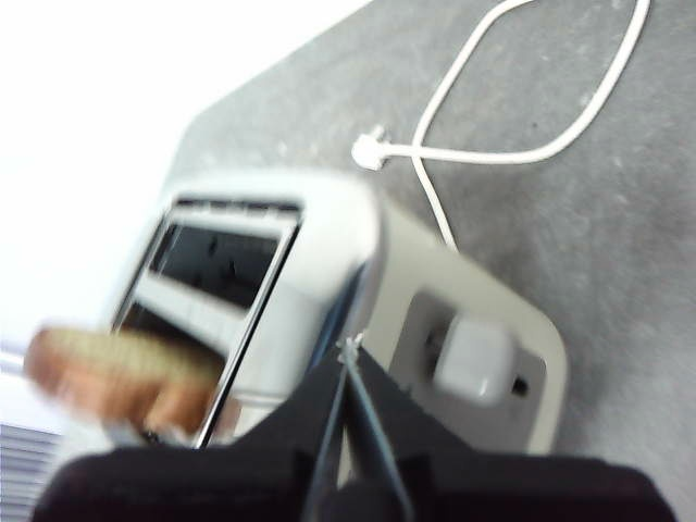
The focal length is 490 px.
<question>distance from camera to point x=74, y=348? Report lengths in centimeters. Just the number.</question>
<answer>20.0</answer>
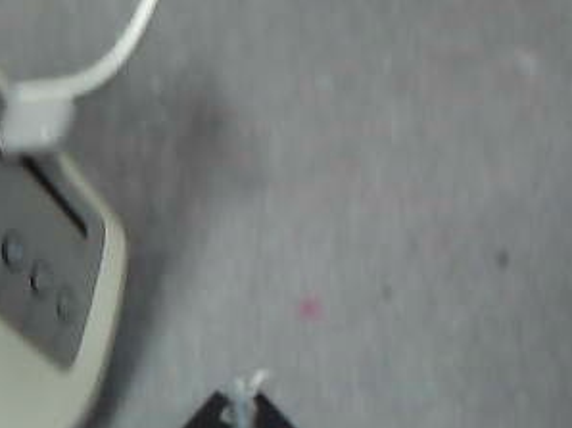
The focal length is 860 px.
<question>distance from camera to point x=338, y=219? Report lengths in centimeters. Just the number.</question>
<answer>42.5</answer>
